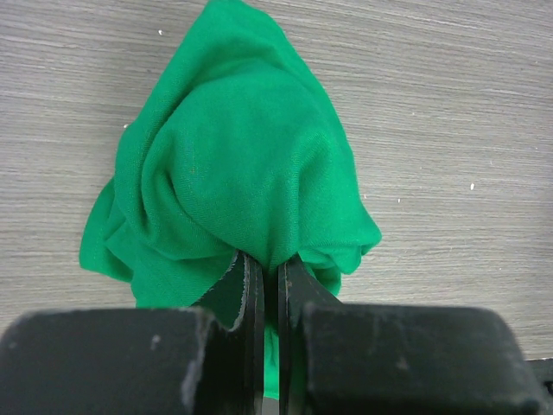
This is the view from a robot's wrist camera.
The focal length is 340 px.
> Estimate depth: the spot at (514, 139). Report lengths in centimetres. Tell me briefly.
33.0 cm or so.
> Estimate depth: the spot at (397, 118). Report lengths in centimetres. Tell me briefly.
29.7 cm or so.
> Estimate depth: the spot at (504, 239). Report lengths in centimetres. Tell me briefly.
34.5 cm or so.
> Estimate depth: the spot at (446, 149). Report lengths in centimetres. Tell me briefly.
31.3 cm or so.
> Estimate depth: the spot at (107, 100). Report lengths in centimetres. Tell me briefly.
24.2 cm or so.
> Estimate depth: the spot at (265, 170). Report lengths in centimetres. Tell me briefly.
12.2 cm or so.
